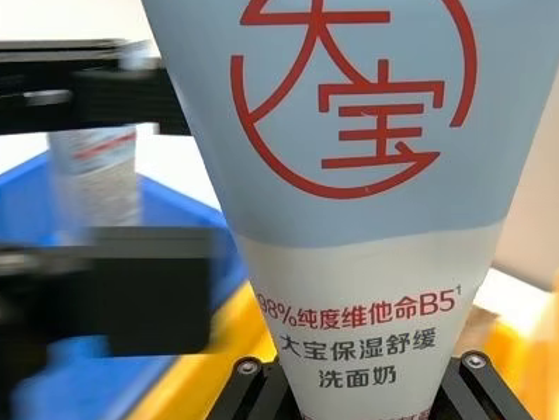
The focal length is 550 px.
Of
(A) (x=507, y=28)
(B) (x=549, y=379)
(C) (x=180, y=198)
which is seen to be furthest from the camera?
(C) (x=180, y=198)

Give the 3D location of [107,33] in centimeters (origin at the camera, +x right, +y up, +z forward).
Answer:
(-15.7, 16.3, 54.2)

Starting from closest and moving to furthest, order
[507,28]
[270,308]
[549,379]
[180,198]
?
[507,28] → [270,308] → [549,379] → [180,198]

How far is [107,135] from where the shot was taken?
11.07 inches

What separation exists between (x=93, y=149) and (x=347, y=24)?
22.9 cm

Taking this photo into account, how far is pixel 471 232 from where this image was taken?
0.300ft

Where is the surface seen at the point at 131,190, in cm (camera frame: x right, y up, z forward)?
(-7.7, 1.0, 30.4)

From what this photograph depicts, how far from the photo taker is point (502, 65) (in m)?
0.077

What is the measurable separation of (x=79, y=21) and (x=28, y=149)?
0.456 ft

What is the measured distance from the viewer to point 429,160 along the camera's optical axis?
0.082m

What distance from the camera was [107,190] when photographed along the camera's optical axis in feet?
0.960

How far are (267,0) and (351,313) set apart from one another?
5.6 cm

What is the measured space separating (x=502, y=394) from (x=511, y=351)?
232mm

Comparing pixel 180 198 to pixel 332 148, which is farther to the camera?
pixel 180 198

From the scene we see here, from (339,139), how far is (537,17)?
3.2 centimetres

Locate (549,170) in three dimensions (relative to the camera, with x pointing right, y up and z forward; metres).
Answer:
(0.208, 0.031, 0.407)

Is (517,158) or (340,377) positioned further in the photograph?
(340,377)

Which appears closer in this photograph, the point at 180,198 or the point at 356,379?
the point at 356,379

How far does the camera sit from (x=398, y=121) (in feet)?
0.258

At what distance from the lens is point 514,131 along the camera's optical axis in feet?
0.272

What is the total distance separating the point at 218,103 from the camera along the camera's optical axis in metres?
0.081

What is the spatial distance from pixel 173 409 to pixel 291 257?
194 millimetres

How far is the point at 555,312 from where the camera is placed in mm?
320
